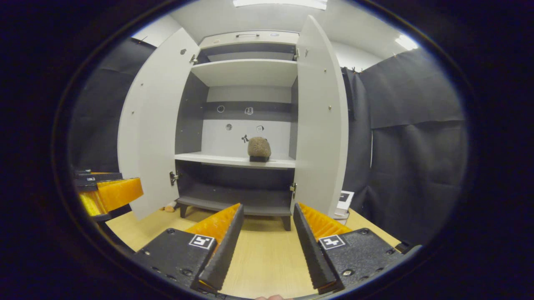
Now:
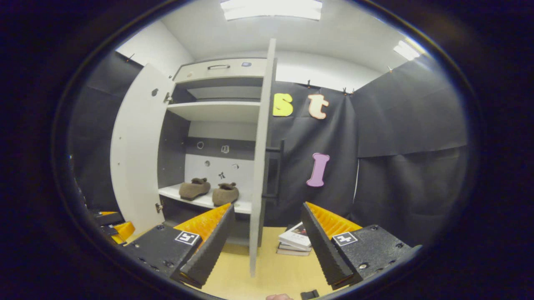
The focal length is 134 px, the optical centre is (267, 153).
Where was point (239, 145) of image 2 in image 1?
[264, 106]
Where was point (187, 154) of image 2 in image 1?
[205, 119]
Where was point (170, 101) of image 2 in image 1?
[195, 62]
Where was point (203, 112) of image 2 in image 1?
[230, 73]
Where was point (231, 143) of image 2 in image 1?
[255, 105]
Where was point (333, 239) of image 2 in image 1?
on the gripper
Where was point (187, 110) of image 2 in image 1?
[213, 70]
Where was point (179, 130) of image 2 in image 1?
[199, 94]
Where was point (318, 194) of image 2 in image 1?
hidden
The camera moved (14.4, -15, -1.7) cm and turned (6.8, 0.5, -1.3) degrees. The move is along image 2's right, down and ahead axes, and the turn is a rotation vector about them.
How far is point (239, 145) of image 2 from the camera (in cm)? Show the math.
In image 1: (264, 106)
Lens distortion: too large to triangulate
Depth ≈ 73.8 cm
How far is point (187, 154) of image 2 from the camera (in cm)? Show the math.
In image 1: (205, 119)
Lens distortion: too large to triangulate
Depth ≈ 73.5 cm
